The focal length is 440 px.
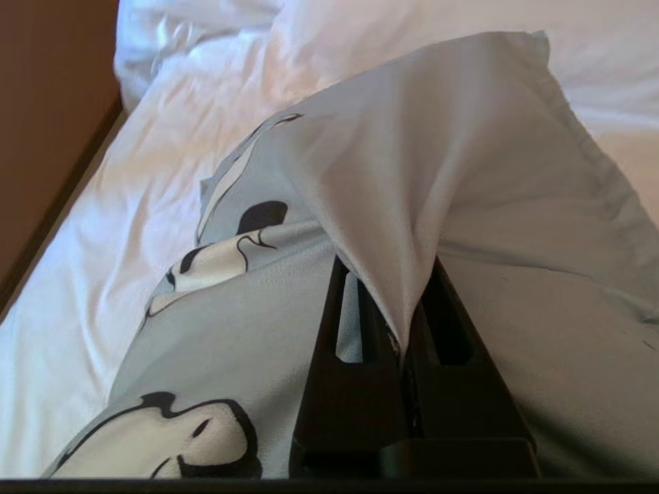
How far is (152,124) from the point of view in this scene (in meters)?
0.813

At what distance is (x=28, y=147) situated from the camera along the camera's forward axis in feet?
4.911

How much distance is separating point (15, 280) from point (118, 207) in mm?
1043

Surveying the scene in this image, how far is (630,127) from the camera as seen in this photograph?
0.584 m

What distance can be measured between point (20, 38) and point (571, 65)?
164.2cm

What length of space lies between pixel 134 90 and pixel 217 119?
0.451 metres

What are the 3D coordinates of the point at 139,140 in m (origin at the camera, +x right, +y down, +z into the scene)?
(-0.334, -0.187, 0.794)

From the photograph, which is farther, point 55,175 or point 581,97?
point 55,175

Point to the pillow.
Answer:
(461, 172)

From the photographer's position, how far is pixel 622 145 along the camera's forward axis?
57.4 cm

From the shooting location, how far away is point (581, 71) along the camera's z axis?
59.2cm

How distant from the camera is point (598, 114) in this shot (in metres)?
0.605

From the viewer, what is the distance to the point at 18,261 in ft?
4.828

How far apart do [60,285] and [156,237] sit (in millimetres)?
146

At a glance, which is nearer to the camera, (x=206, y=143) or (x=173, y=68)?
(x=206, y=143)

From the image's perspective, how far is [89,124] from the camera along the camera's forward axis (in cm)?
173.9

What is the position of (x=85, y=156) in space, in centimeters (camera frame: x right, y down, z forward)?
(-92.8, -34.4, 172.0)

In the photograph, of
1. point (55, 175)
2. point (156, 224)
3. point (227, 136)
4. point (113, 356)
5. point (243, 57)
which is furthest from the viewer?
point (55, 175)
